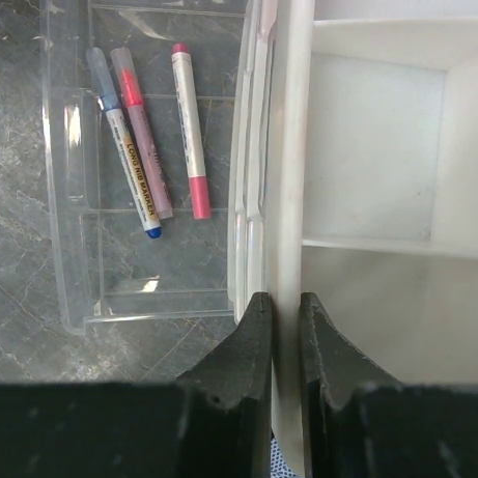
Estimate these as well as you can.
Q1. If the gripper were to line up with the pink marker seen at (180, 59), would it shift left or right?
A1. left

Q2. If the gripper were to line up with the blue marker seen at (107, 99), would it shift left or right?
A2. left

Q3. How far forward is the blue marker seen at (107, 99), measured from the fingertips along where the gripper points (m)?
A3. 0.196

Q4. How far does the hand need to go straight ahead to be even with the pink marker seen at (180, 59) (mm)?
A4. 220

